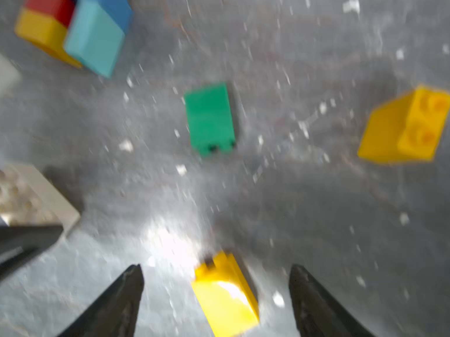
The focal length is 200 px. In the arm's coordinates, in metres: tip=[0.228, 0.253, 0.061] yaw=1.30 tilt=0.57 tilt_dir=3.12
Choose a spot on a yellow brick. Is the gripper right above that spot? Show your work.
Yellow brick: at (405, 124)
Where the gripper would land: (231, 241)
Offset right in the image ≈ 0.095 m
Offset up in the image ≈ 0.070 m
Image right, in the arm's axes = (cos(yaw), sin(yaw)) = (cos(1.30), sin(1.30)) = (0.267, 0.964)
Image up, in the arm's axes = (-sin(yaw), cos(yaw)) = (-0.964, 0.267)
Move = offset right * image right + offset up * image up = 0.095 * (0.267, 0.964) + 0.070 * (-0.964, 0.267) = (-0.042, 0.110) m
Target = tip + move = (0.228, 0.253) + (-0.042, 0.110) = (0.186, 0.363) m
Distance to move = sqrt((-0.042)^2 + 0.110^2) = 0.118 m
Lined up (within 0.02 m)? 0.118 >= 0.02, so no
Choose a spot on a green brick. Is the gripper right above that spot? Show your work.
Green brick: at (208, 108)
Where the gripper would land: (231, 241)
Offset right in the image ≈ -0.014 m
Offset up in the image ≈ 0.089 m
Image right, in the arm's axes = (cos(yaw), sin(yaw)) = (cos(1.30), sin(1.30)) = (0.267, 0.964)
Image up, in the arm's axes = (-sin(yaw), cos(yaw)) = (-0.964, 0.267)
Move = offset right * image right + offset up * image up = -0.014 * (0.267, 0.964) + 0.089 * (-0.964, 0.267) = (-0.090, 0.010) m
Target = tip + move = (0.228, 0.253) + (-0.090, 0.010) = (0.138, 0.263) m
Distance to move = sqrt((-0.090)^2 + 0.010^2) = 0.091 m
Lined up (within 0.02 m)? 0.091 >= 0.02, so no
